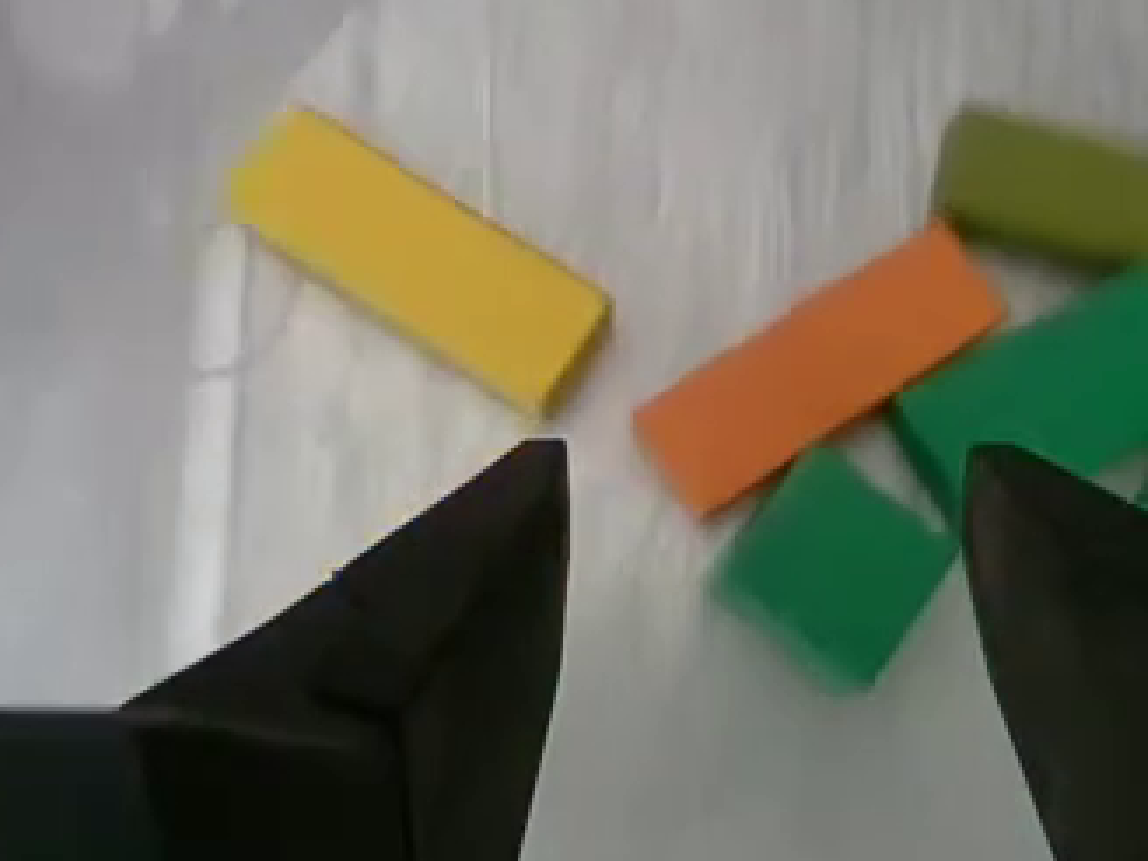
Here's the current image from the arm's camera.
Scanning the photo bottom row first and moving up, which gets encountered later, the small green cube @ <838, 561> or the orange bar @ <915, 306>? the orange bar
If the photo were read like a map with north at the top, which of the orange bar or the small green cube @ <838, 561> would be further north? the orange bar
If the camera pans left, does the orange bar leave the frame later or earlier than whatever is at the centre right now? earlier
